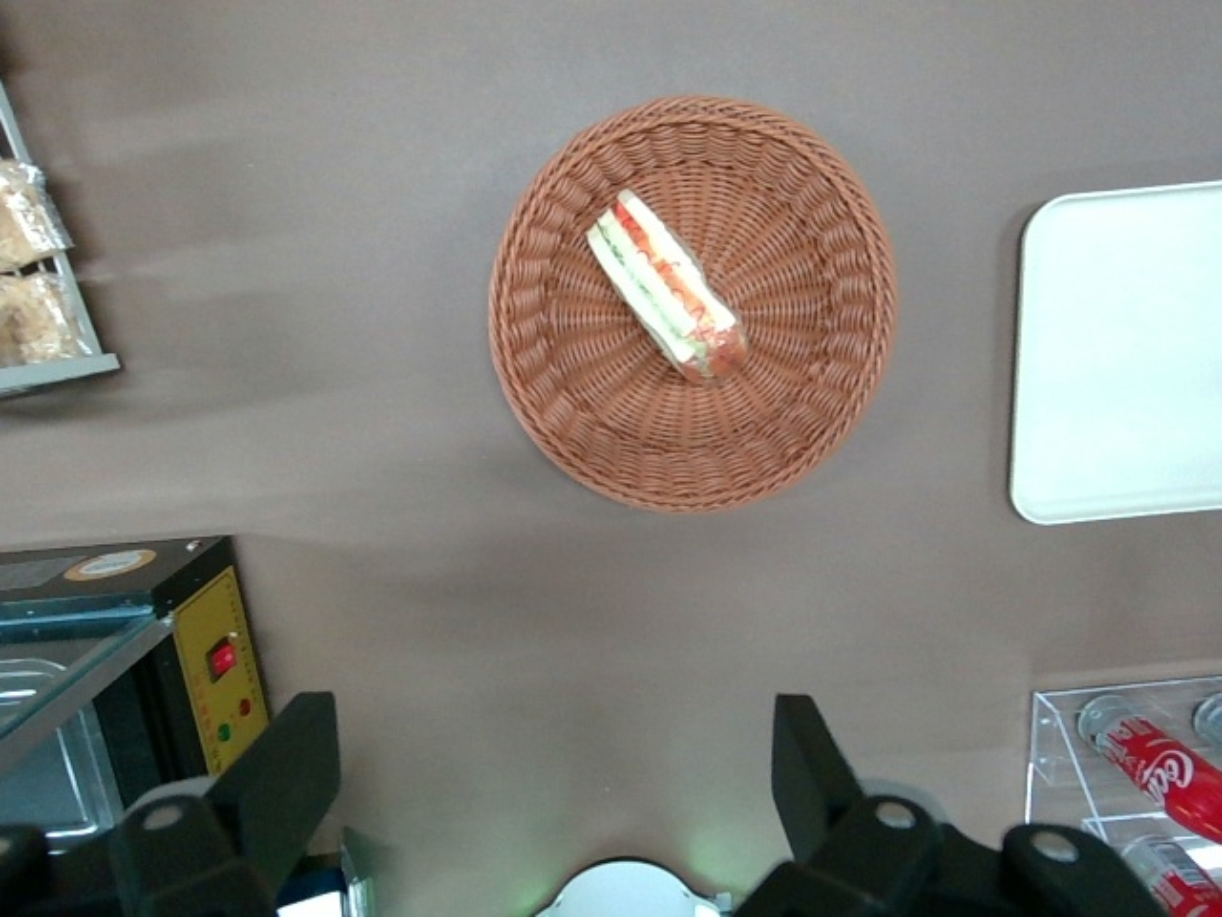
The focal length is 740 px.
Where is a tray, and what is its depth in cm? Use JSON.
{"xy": [1117, 342], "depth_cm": 59.6}
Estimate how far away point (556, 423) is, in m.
0.568
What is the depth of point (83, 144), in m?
0.547
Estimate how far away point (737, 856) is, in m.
0.719
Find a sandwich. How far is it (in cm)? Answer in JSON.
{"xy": [663, 281], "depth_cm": 48.5}
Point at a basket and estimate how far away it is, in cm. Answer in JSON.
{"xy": [573, 383], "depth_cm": 58.6}
